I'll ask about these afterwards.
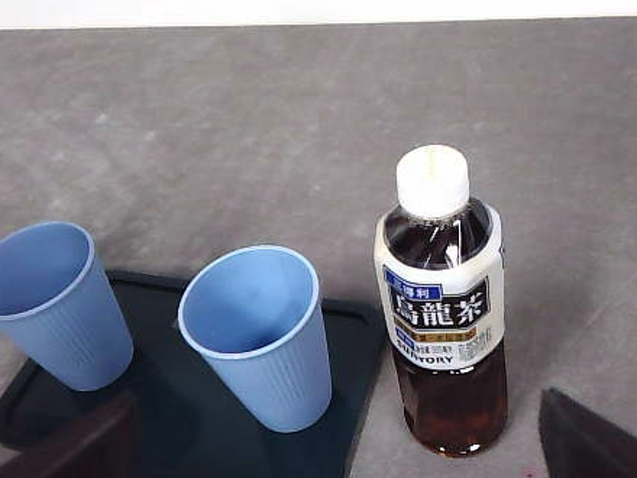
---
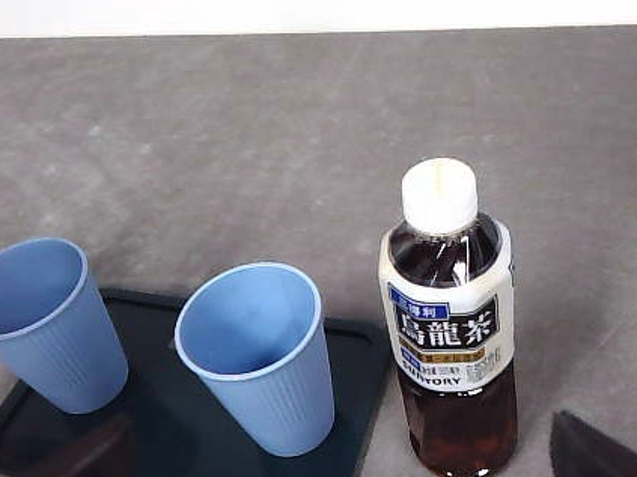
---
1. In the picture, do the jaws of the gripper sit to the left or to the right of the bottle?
Left
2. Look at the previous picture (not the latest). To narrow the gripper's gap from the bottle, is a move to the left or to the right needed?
Right
